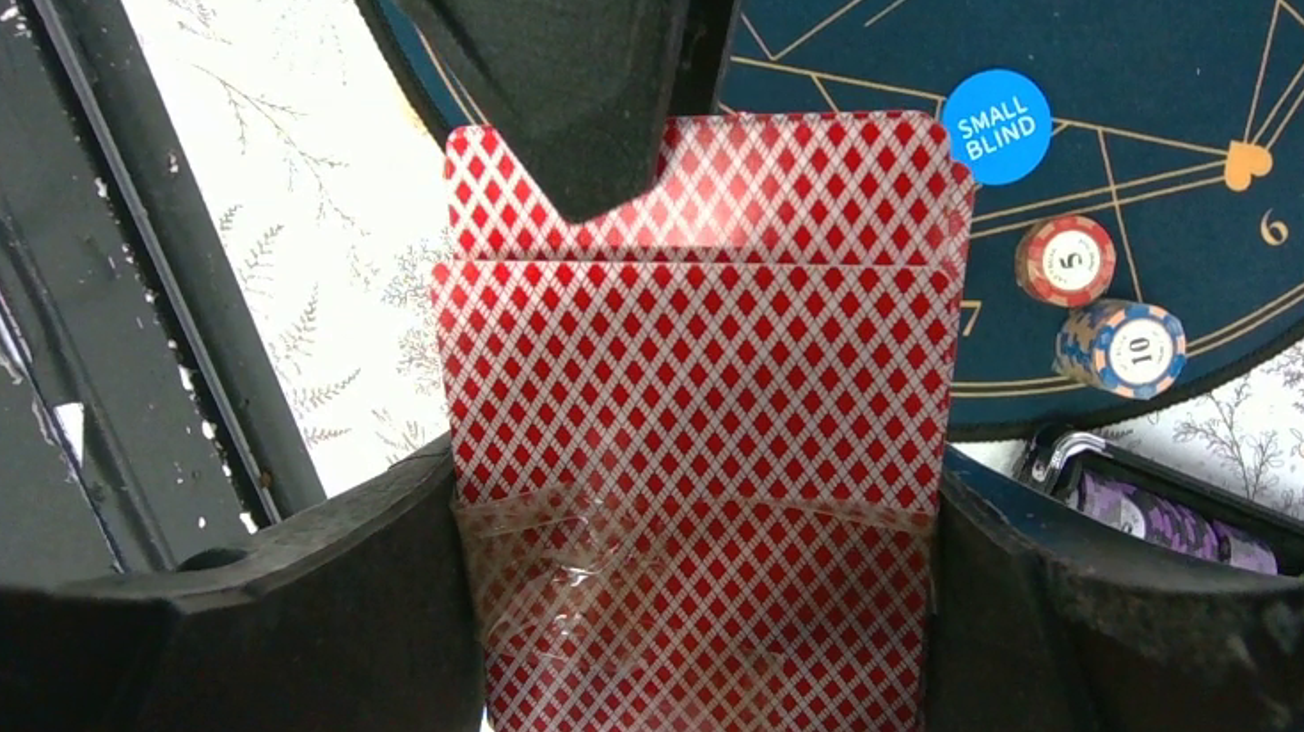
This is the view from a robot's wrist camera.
1. Quick one: is the red chip under 2 centimeters wide?
No.
2. how far is the red chip at (1066, 251) from the blue button at (999, 118) in real life
In cm, please.
6.6 centimeters.
